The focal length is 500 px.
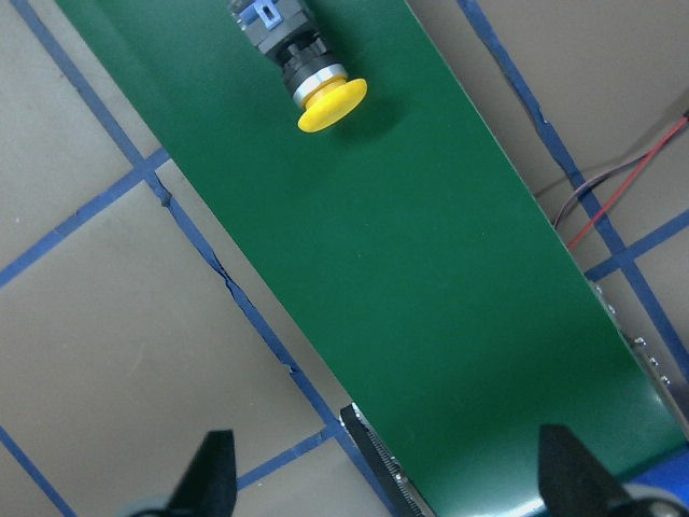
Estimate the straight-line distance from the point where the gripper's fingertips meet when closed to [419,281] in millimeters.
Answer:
129

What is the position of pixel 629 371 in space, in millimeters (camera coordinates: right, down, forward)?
(156, 62, 276)

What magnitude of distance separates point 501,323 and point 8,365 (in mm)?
379

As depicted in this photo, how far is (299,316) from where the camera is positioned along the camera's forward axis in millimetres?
287

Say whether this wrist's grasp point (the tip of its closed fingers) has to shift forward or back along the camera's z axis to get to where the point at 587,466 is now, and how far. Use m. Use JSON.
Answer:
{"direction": "back", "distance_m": 0.042}

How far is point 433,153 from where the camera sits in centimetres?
26.2

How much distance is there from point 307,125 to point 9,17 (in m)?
0.253

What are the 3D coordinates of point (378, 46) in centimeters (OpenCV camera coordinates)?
(1.6, -10.7, 25.3)

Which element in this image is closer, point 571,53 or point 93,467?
point 571,53

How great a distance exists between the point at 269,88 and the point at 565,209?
0.206 metres

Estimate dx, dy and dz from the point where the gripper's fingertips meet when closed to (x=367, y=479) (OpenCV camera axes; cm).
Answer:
(0.5, 11.5, 23.0)

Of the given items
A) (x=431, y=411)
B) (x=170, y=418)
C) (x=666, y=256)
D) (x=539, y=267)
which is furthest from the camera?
(x=170, y=418)

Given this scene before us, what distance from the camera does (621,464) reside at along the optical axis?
0.290m

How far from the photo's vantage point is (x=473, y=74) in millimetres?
320

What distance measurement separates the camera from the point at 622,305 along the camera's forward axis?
0.343 m

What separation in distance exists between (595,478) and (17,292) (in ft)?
1.349

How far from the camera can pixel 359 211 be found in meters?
0.273

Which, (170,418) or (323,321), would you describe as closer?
(323,321)

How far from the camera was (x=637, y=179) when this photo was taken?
12.76 inches

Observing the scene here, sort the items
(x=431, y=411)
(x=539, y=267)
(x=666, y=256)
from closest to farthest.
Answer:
(x=539, y=267) < (x=431, y=411) < (x=666, y=256)

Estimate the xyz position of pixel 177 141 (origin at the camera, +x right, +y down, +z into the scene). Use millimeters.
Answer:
(-92, -63, 272)

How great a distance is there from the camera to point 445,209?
0.268 metres

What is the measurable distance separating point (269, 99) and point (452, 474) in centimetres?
24.0

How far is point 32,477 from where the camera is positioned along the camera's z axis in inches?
16.51

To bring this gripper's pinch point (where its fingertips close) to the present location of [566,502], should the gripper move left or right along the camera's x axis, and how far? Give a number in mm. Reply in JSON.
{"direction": "right", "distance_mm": 44}

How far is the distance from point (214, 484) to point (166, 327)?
27.4 centimetres
